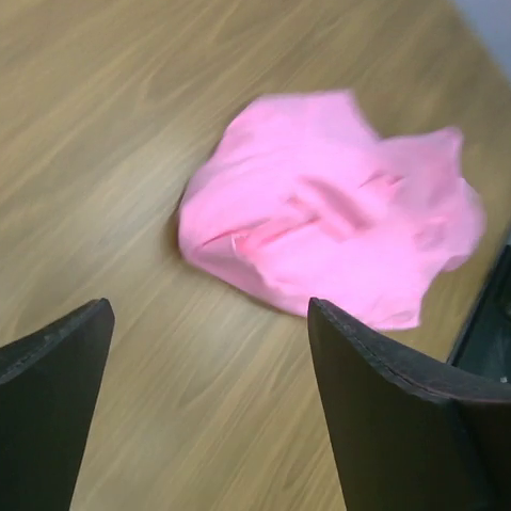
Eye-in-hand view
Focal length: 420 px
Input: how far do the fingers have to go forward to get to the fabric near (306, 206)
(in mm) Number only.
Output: 240
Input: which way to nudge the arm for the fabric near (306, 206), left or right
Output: right
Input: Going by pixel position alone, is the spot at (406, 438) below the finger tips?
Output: yes
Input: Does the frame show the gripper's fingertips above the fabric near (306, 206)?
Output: no
